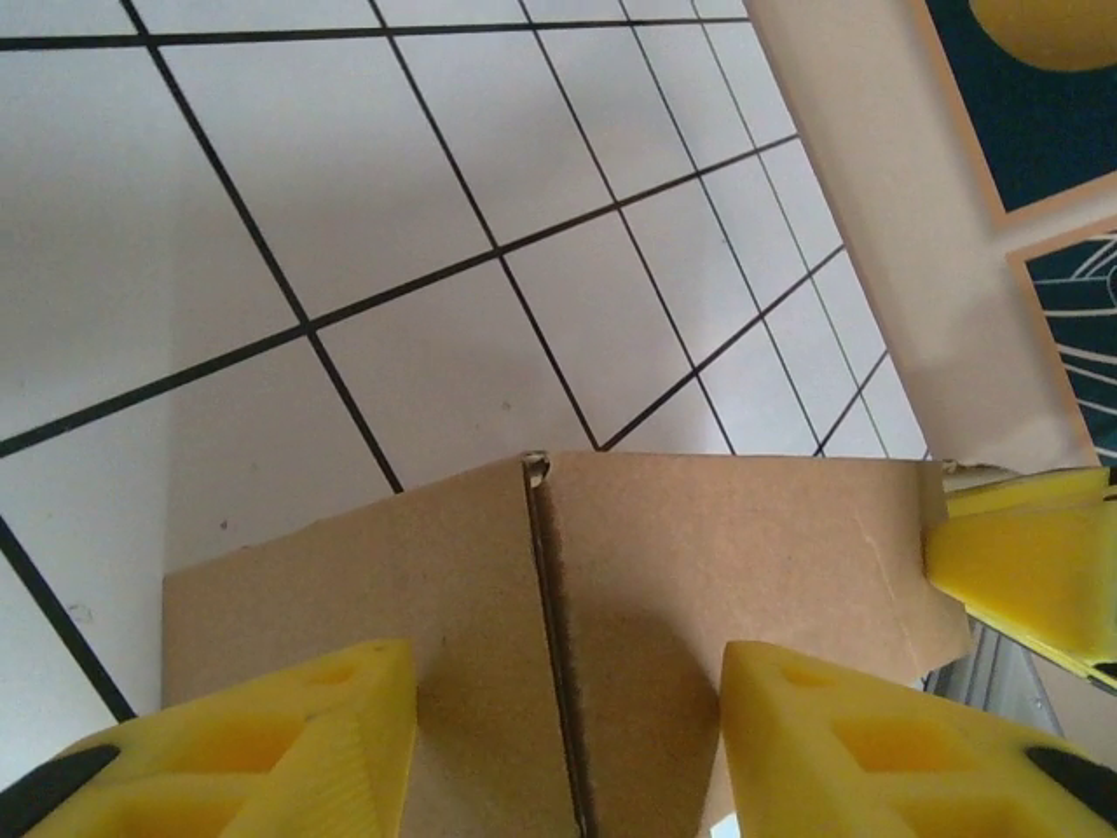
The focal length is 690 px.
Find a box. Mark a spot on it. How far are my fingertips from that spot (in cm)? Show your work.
Where the fingertips would meet: at (565, 674), depth ~ 9.4 cm
Box: at (568, 592), depth ~ 8.0 cm
Ahead = object depth - fingertip depth = 8.0 - 9.4 = -1.4 cm
Right of the fingertips ~ 0.0 cm
Down from the fingertips ~ -1.4 cm
Straight-line distance = sqrt(ahead**2 + right**2 + down**2) = sqrt((-1.4)**2 + 0.0**2 + (-1.4)**2) = 2.0 cm
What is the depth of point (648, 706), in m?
0.085
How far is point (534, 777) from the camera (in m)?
0.080
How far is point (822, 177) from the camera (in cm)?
59.7
